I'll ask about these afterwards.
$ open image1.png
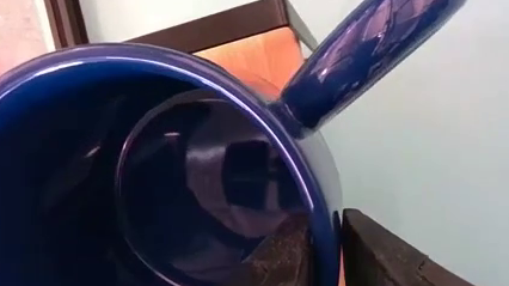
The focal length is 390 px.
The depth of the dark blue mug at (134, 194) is 140 millimetres.
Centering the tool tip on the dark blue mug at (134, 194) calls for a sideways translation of 67 millimetres to the left.
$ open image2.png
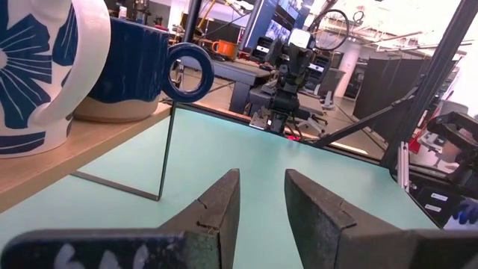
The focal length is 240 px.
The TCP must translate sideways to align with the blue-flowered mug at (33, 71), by 122 millimetres to the left.
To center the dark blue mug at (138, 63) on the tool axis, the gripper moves 100 millimetres to the left and 44 millimetres up.
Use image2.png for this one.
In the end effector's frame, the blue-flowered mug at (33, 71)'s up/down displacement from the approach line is 44 millimetres up.
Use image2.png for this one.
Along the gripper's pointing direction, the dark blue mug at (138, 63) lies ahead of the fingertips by 122 millimetres.
